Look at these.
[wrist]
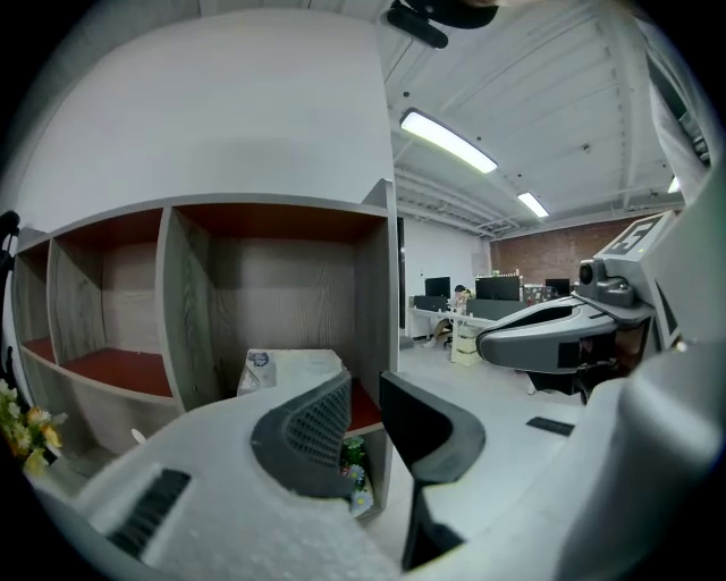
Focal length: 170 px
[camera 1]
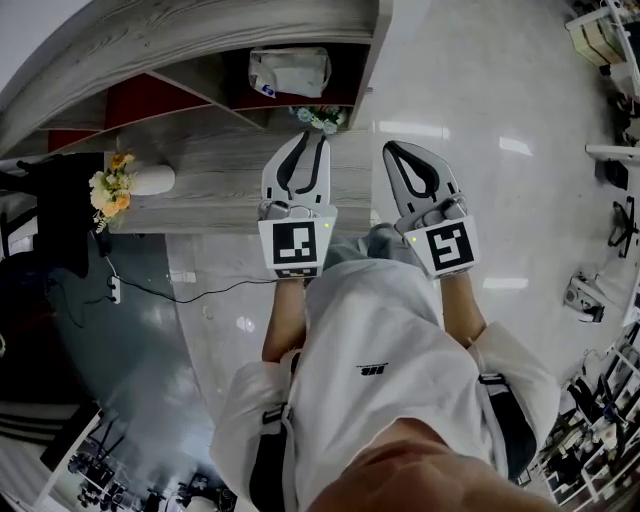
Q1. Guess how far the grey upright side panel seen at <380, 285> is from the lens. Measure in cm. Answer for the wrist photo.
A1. ~22 centimeters

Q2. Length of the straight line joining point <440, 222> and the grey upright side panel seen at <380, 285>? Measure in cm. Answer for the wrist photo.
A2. ~399 centimeters

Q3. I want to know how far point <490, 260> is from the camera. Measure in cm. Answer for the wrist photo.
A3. ~410 centimeters

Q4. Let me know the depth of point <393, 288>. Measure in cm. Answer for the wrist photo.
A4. ~20 centimeters

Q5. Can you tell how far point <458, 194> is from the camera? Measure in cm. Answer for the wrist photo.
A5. ~243 centimeters

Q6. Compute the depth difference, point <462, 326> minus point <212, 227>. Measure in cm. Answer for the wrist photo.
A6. ~202 centimeters

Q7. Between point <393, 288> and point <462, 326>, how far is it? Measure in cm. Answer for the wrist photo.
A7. ~246 centimeters

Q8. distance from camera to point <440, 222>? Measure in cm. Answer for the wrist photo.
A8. ~351 centimeters

